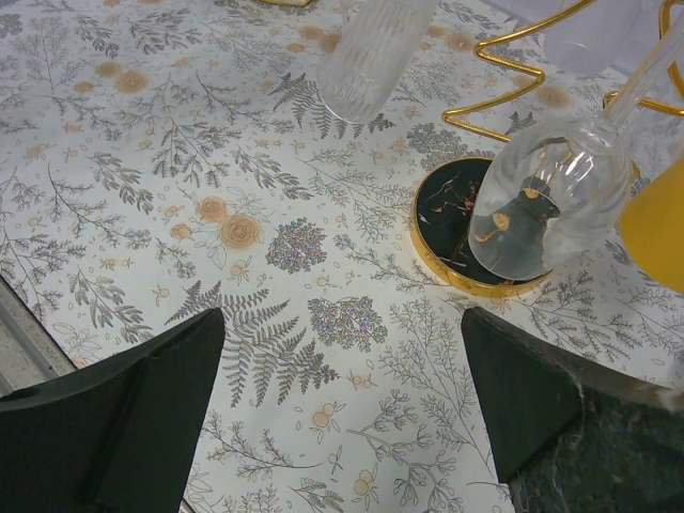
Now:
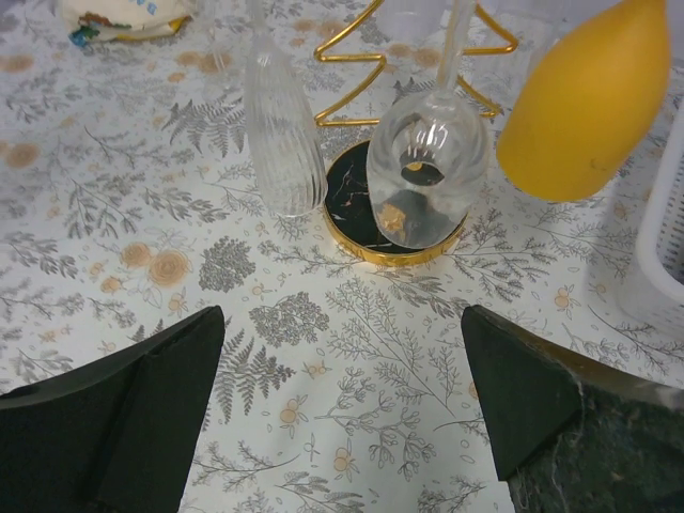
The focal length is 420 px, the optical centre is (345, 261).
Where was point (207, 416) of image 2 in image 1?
[239, 394]
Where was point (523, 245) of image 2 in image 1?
[608, 319]
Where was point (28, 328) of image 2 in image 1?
[92, 249]
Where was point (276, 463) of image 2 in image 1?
[296, 464]
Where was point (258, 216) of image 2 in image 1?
[341, 207]
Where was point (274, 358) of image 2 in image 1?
[321, 356]
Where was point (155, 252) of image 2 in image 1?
[231, 212]
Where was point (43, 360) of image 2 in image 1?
[98, 285]
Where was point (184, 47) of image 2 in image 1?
[310, 21]
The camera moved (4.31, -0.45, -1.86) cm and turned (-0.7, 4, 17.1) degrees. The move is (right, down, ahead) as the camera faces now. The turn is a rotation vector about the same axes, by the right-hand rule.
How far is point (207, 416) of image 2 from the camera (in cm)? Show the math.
Same point in image 1: (239, 394)
Lens distortion: small
Corrected for the turn = (239, 394) rotated by (0.7, -4, -17.1) degrees = (252, 421)
Disparity in x = 252 − 207 = 45 px
Pixels from centre = 252 − 345 = -93 px
Depth = (focal length × move right − pixels from centre × move ahead) / disparity = (420 × 4.31 − (-93) × (-1.86)) / 45 = (1810.2 − 172.98) / 45 = 1637.22 / 45 = 36.4 cm
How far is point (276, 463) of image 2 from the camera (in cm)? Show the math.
Same point in image 1: (296, 464)
Lens distortion: small
Corrected for the turn = (296, 464) rotated by (0.7, -4, -17.1) degrees = (328, 469)
Disparity in x = 328 − 276 = 52 px
Pixels from centre = 328 − 345 = -17 px
Depth = (focal length × move right − pixels from centre × move ahead) / disparity = (420 × 4.31 − (-17) × (-1.86)) / 52 = (1810.2 − 31.62) / 52 = 1778.58 / 52 = 34.2 cm
